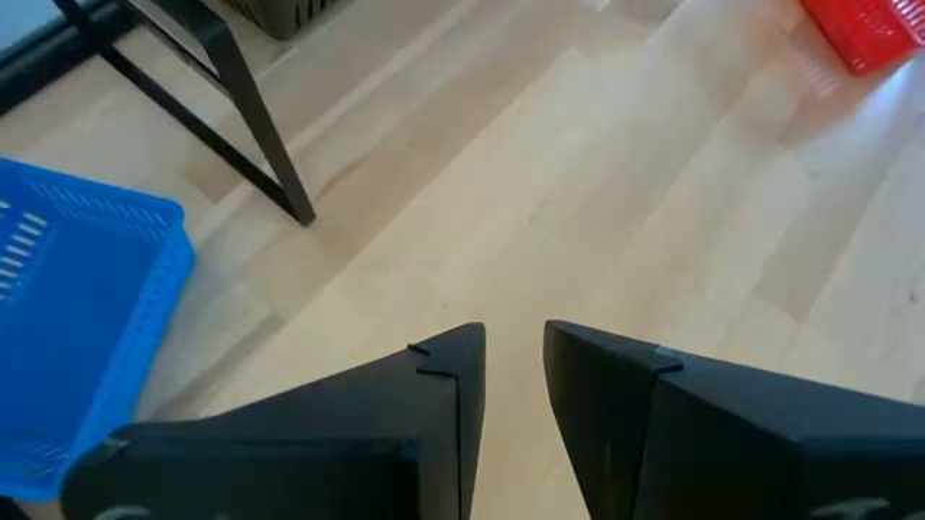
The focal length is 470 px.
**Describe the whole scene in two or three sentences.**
Two black gripper fingers reach in from the bottom of the view, with nothing held between them. A blue plastic basket sits at the left, and part of a red one shows in the top right corner. Near the top left there is a dark, angular frame and part of a grayish container.

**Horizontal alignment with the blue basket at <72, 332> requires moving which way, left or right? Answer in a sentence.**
Aligning the TCP with the blue basket at <72, 332> requires a shift to the left.

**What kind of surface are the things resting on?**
They are resting on a light wood surface with a visible plank pattern.

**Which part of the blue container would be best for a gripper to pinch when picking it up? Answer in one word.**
Rim

